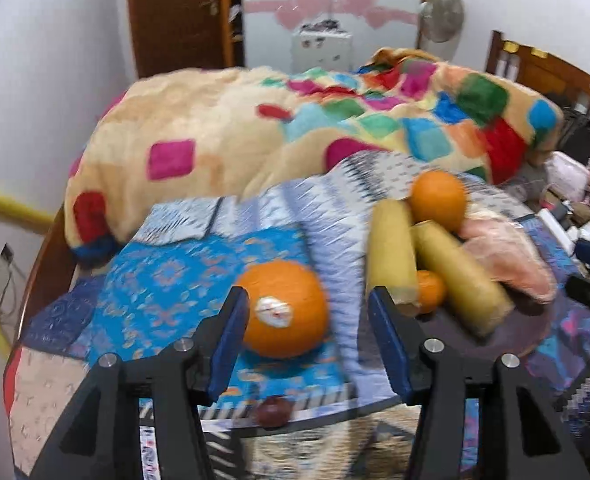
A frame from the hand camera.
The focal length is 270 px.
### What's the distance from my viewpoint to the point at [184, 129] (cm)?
46.7 centimeters.

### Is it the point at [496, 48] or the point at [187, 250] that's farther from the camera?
The point at [496, 48].

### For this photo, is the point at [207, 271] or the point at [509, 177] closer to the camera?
The point at [207, 271].

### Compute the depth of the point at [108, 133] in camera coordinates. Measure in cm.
45.5 centimeters.

